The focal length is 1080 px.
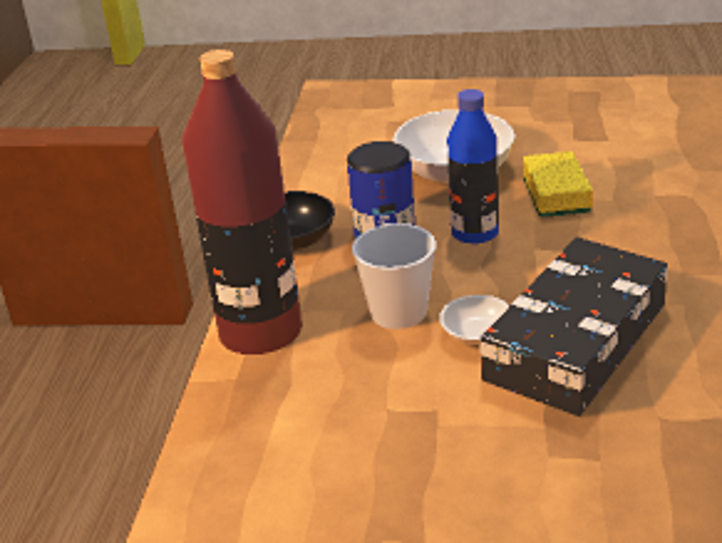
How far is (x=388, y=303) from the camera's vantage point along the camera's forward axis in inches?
44.34

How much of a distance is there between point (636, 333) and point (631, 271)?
0.07 metres

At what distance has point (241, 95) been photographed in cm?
101.0

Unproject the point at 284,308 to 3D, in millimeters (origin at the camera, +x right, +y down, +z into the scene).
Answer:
(-77, 37, 1120)

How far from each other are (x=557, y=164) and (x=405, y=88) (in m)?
0.38

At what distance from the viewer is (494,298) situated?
44.99 inches

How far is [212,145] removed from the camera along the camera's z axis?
3.304 feet

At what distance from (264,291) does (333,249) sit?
0.21m

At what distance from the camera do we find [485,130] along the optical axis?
1.20 m

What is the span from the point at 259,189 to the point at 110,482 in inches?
50.44

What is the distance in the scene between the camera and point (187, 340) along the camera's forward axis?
99.00 inches

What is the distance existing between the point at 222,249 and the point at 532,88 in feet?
2.38

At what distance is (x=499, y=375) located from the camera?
1048mm

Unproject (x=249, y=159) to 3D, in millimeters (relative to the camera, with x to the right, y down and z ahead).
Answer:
(-103, -104, 1015)

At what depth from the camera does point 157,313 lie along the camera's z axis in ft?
8.37

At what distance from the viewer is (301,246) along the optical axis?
127.0 centimetres

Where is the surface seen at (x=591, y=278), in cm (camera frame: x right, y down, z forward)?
(23.7, 0.8, 109.8)
